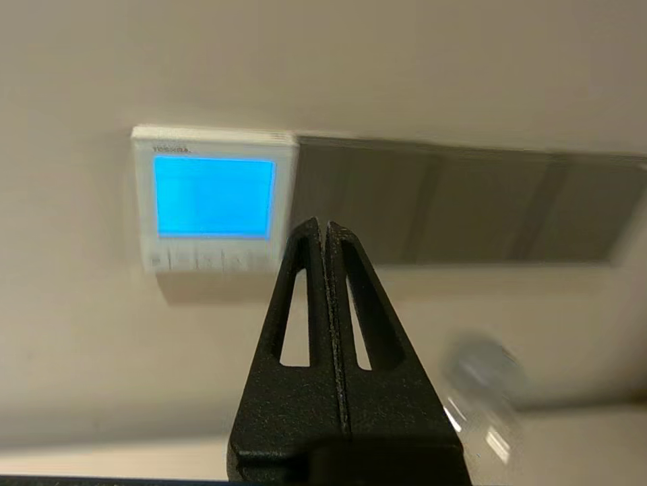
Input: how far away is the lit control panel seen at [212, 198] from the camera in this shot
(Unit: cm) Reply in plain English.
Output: Looks like 24.2 cm.
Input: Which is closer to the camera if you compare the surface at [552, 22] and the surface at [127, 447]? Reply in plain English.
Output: Pretty sure it's the surface at [552, 22].
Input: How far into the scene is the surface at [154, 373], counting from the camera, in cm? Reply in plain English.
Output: About 33.2 cm.
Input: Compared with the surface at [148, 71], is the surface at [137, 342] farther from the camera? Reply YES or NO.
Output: YES
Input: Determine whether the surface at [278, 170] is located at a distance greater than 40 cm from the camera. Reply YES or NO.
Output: NO
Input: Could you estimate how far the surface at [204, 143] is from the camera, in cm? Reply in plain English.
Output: It's roughly 22.7 cm from the lens.
